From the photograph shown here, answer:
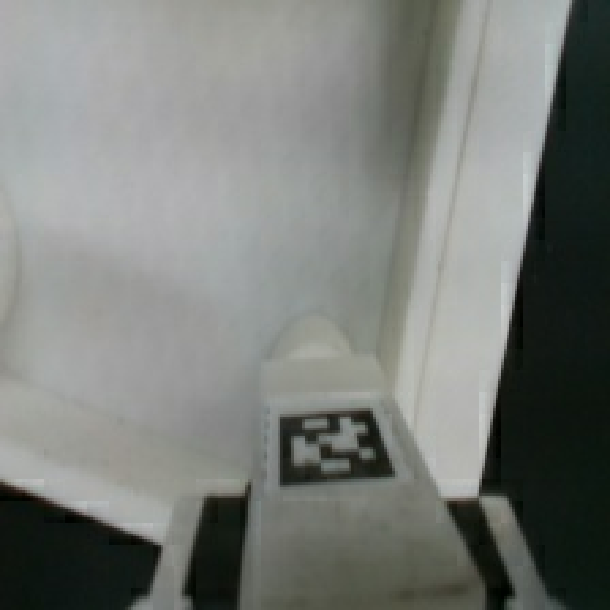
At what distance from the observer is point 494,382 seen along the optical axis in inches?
4.69

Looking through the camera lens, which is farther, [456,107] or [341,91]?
[341,91]

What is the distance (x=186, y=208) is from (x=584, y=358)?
0.137 m

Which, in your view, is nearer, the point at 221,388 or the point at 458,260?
the point at 458,260

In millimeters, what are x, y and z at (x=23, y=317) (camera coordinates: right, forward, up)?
(-93, 141, -3)

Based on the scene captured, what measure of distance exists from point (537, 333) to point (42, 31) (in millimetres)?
169

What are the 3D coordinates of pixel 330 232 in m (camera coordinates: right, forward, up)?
(0.007, 0.141, 0.012)

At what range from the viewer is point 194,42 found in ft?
0.443

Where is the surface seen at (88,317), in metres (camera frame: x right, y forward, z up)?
(-0.072, 0.141, -0.003)

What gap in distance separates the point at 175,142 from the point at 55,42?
40 mm

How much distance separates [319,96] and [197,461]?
0.256 feet

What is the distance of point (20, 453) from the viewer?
120 mm

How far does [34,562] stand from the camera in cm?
14.9

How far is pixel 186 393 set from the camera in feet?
0.473

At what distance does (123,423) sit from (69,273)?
0.032 m

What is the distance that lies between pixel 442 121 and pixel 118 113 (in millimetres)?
98

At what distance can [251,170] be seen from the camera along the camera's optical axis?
0.139m

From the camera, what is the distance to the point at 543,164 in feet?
0.462

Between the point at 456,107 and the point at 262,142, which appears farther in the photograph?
the point at 262,142

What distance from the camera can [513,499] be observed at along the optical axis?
15.1cm

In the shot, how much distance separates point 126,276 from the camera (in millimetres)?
141
